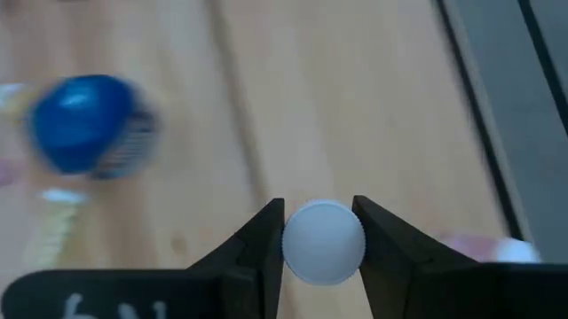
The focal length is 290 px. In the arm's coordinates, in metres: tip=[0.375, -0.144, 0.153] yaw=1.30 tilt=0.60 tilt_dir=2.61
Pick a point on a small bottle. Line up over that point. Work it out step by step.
Small bottle: pixel (322, 241)
Where the gripper would land: (313, 209)
Error right in the picture ≈ -0.003 m
Error up in the picture ≈ -0.011 m
Picture right, in the arm's axes = (cos(yaw), sin(yaw)) = (cos(1.30), sin(1.30)) = (0.267, 0.964)
Picture up, in the arm's axes = (-sin(yaw), cos(yaw)) = (-0.964, 0.267)
Move = error right * picture right + error up * picture up = -0.003 * (0.267, 0.964) + (-0.011) * (-0.964, 0.267) = (0.010, -0.006) m
Goal = tip + move = (0.375, -0.144) + (0.010, -0.006) = (0.385, -0.150) m
Length of the move = sqrt(0.010^2 + (-0.006)^2) = 0.012 m
Lined up before moving (within 0.02 m)? 0.012 < 0.02, so yes
